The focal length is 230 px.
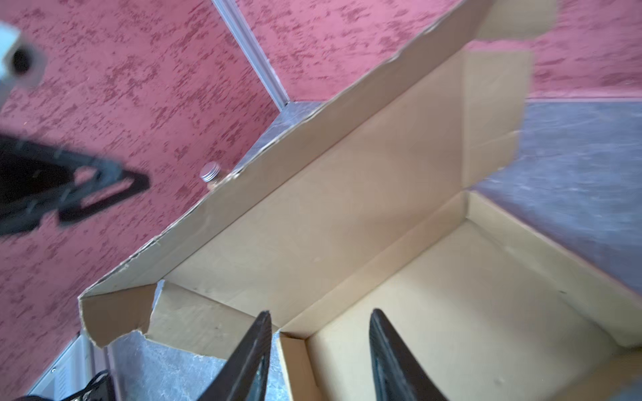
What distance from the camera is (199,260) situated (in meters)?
0.161

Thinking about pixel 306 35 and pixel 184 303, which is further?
pixel 306 35

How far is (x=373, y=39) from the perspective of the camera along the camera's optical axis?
1.482 feet

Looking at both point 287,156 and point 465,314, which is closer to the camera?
point 287,156

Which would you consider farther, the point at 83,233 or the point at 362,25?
the point at 83,233

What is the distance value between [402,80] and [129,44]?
63.2cm

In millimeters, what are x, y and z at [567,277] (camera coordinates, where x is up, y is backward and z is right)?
(-74, -215, 240)

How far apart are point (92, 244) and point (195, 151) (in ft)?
1.011

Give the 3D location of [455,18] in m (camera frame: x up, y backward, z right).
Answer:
(0.090, -0.123, 0.076)

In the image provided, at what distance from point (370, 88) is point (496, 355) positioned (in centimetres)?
25.8

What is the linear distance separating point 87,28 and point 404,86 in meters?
0.643

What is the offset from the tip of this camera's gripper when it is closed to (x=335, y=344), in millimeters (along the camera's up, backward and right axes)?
(-125, -187, 24)

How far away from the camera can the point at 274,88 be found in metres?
0.745

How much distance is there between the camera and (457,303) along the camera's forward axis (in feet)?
0.817

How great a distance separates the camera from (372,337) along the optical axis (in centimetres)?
8.6

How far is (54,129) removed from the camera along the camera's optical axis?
0.445 metres

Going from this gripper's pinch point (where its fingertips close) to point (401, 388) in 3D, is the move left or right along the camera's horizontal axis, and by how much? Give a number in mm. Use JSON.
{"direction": "right", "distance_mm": 24}

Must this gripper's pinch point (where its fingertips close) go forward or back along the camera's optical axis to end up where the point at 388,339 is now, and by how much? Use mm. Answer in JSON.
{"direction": "back", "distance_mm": 19}

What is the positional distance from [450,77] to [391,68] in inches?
2.61

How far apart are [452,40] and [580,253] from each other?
24.9cm

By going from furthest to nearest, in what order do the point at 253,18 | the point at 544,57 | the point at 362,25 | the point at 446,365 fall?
the point at 253,18
the point at 362,25
the point at 544,57
the point at 446,365

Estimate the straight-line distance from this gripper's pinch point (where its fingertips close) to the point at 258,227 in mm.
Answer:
88

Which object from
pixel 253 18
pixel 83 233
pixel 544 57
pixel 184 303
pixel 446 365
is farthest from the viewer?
pixel 253 18

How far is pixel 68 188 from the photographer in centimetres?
14.4

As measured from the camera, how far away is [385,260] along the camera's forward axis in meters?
0.271

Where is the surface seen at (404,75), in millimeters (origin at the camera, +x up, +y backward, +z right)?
(68, -137, 53)

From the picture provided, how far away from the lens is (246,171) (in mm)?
126
